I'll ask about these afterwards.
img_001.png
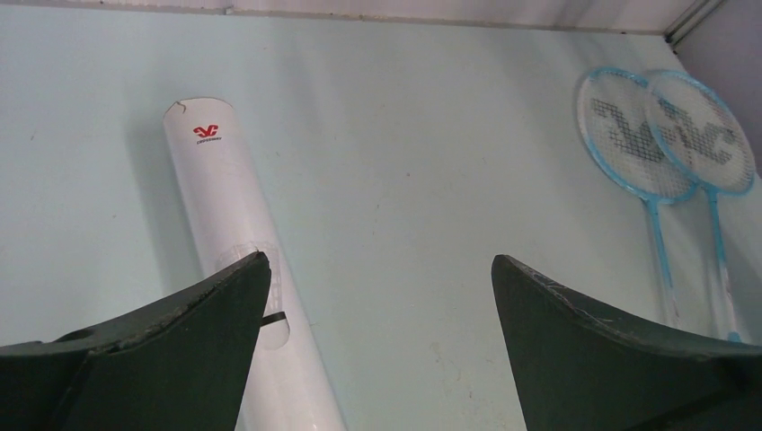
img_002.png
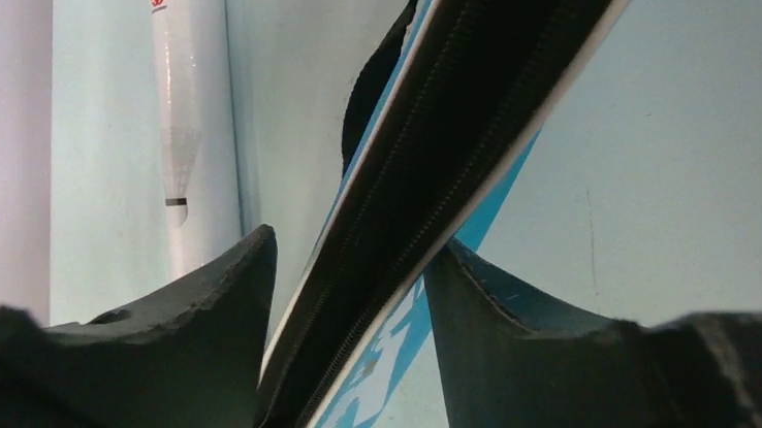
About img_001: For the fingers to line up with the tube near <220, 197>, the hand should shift 12.9 centimeters to the left.
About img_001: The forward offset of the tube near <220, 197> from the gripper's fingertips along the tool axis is 12.9 centimeters.
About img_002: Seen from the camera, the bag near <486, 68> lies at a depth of 8.5 centimeters.
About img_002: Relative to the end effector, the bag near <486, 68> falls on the right.
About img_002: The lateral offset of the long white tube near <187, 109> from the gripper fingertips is 13.4 centimeters to the left.
